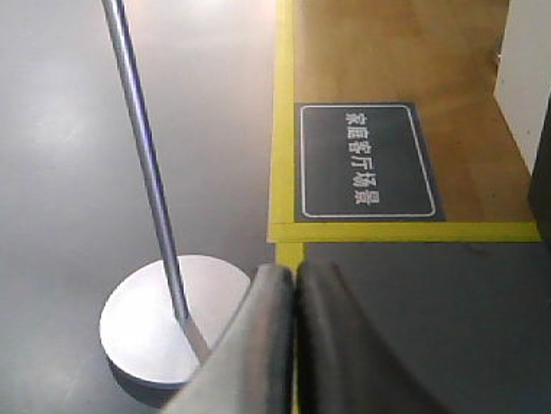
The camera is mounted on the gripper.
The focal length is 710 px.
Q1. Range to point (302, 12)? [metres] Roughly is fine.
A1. 2.20 m

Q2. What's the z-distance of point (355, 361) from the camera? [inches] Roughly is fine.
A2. 3 in

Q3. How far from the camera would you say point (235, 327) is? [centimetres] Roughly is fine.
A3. 10 cm

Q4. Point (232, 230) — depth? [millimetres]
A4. 1468 mm

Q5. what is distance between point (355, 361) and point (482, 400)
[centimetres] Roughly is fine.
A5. 115 cm

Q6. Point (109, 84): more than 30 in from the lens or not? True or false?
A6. True

